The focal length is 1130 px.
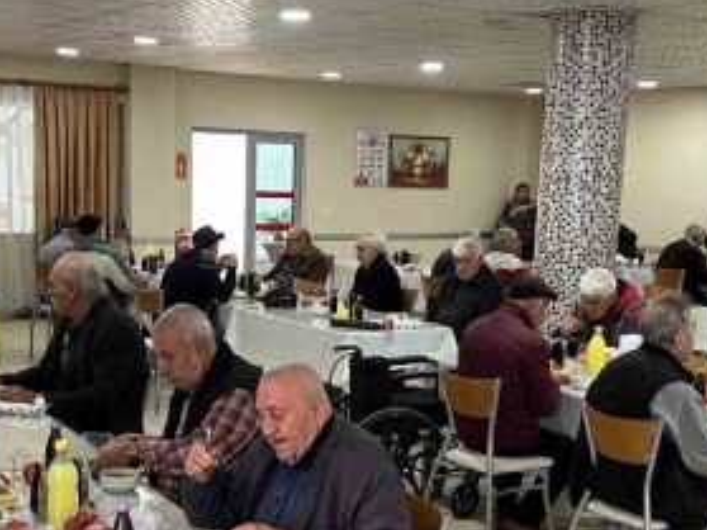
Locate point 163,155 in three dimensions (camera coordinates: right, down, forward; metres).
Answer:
(-2.08, -1.19, 12.36)

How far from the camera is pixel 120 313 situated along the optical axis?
436 cm

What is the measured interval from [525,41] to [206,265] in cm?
318

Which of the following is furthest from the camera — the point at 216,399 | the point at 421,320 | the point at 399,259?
the point at 399,259

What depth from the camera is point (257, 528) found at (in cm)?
263

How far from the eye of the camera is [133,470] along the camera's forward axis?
3308 mm

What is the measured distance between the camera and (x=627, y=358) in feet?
14.1

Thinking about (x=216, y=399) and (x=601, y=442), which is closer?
(x=216, y=399)

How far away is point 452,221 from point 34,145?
5.81m

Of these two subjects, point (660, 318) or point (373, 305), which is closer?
point (660, 318)

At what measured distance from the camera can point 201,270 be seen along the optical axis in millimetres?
7726

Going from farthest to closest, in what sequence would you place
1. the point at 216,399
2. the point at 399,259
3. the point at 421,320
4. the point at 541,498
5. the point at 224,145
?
the point at 224,145 > the point at 399,259 > the point at 421,320 > the point at 541,498 > the point at 216,399

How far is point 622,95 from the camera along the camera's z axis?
7265 mm

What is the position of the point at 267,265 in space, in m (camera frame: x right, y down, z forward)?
(-1.05, 0.00, 13.74)

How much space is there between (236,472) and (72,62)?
9499 mm

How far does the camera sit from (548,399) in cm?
496

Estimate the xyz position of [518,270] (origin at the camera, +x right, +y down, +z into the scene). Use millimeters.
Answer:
(1074, 37, 7450)

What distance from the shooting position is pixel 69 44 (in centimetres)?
1008

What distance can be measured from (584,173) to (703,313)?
114 cm

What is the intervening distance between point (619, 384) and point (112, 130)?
8788 mm

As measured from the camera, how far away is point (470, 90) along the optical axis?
565 inches

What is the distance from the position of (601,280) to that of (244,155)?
8122mm

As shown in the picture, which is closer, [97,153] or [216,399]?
[216,399]
